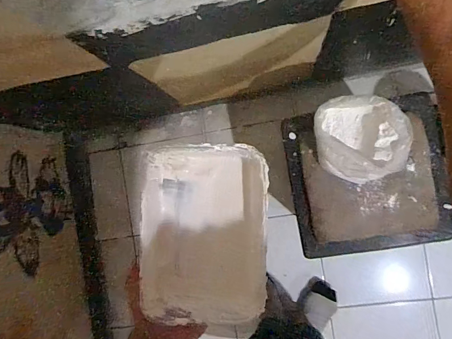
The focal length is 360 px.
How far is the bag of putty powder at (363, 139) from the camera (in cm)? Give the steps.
Edges: (315, 136), (413, 136)
True size ≈ 18.6 cm
Apparent size = 413 - 315 = 98 px
Depth = focal length × true size / apparent size = 360 × 18.6 / 98 = 68.3 cm
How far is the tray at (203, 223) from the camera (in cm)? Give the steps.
Edges: (205, 144), (205, 324)
True size ≈ 17.8 cm
Apparent size = 324 - 144 = 180 px
Depth = focal length × true size / apparent size = 360 × 17.8 / 180 = 35.6 cm
